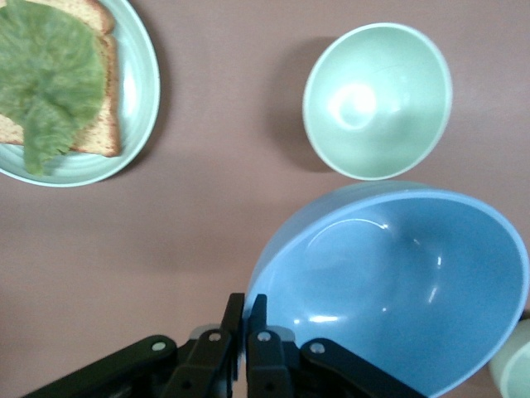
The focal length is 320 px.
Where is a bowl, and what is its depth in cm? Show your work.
Position in the image: (378, 94)
Opposite edges: (303, 101), (451, 101)
Size in pixels = 451 - 303 = 148 px
Real size ≈ 13.8 cm
Depth = focal length × real size / size in pixels = 320 × 13.8 / 148 = 29.8 cm
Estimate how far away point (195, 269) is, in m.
0.37
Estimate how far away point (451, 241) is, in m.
0.17
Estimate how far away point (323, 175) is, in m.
0.36
